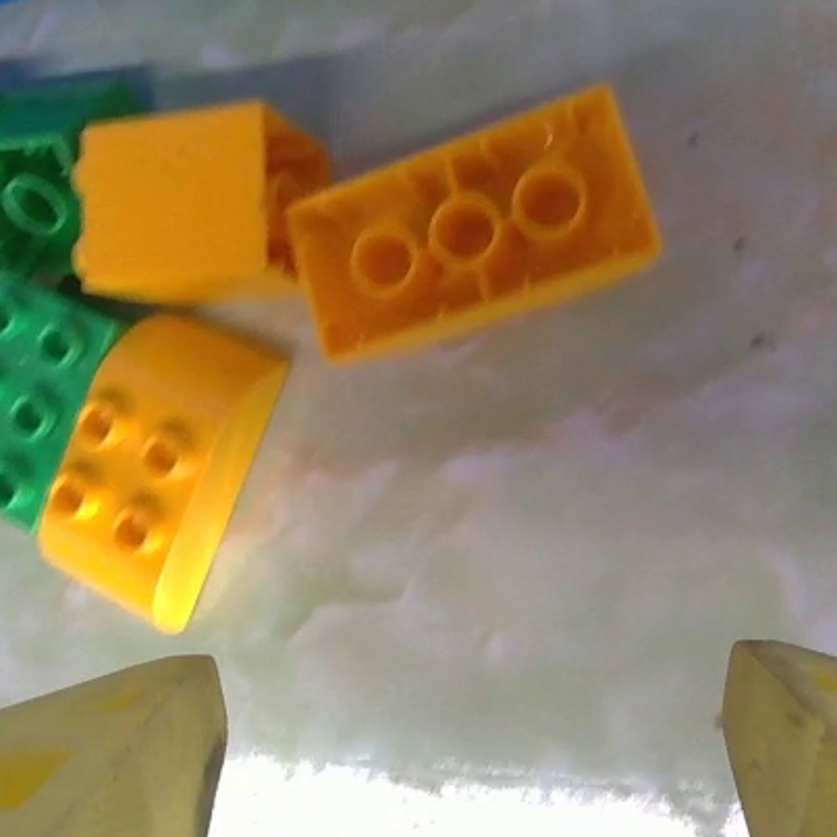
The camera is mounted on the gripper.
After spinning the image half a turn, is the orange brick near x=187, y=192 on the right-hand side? Yes.
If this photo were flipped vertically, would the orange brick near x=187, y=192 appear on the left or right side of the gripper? Left.
